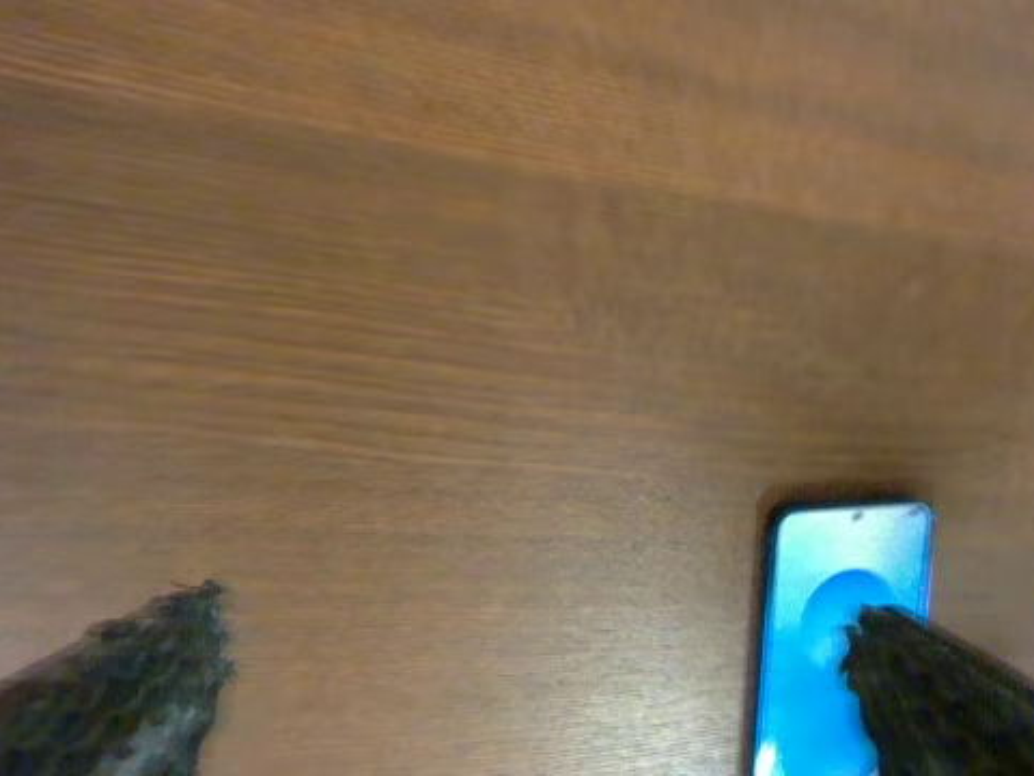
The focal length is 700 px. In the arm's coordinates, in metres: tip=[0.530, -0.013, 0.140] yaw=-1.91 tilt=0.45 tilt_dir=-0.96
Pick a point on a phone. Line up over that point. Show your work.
Phone: at (847, 561)
Going straight down, the gripper lands at: (428, 444)
Offset right in the picture ≈ 0.167 m
Offset up in the picture ≈ -0.053 m
Picture right, in the arm's axes = (cos(yaw), sin(yaw)) = (cos(-1.91), sin(-1.91)) = (-0.333, -0.943)
Picture up, in the arm's axes = (-sin(yaw), cos(yaw)) = (0.943, -0.333)
Move = offset right * picture right + offset up * picture up = 0.167 * (-0.333, -0.943) + (-0.053) * (0.943, -0.333) = (-0.106, -0.140) m
Target = tip + move = (0.530, -0.013) + (-0.106, -0.140) = (0.424, -0.153) m
Length of the move = sqrt((-0.106)^2 + (-0.140)^2) = 0.176 m
Lined up before moving (within 0.02 m)? 0.176 >= 0.02, so no
